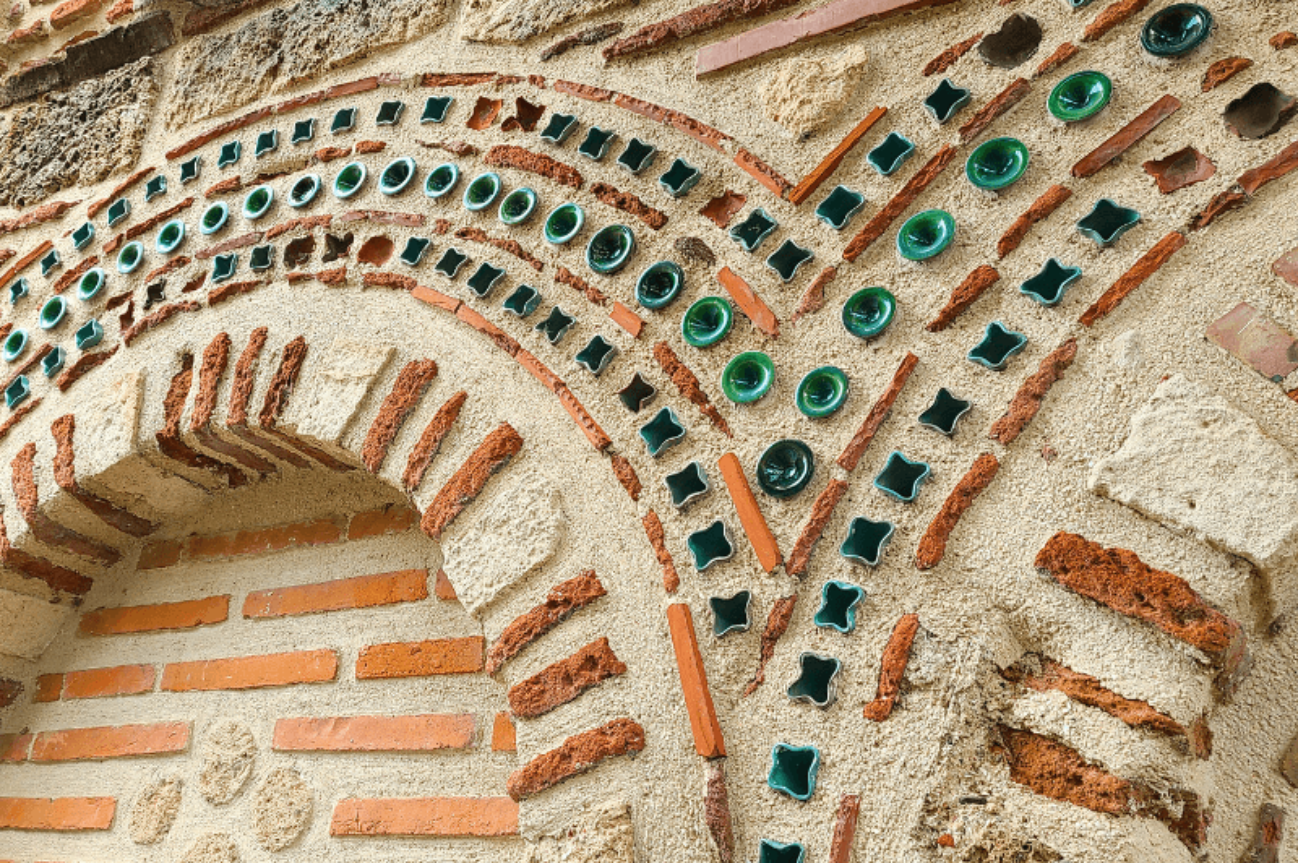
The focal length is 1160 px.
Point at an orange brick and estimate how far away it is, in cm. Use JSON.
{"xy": [375, 734], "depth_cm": 175.9}
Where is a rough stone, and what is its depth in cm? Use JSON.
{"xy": [505, 542], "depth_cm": 156.9}
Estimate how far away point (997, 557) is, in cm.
134.9
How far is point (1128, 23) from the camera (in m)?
1.509
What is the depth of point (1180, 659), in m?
1.246
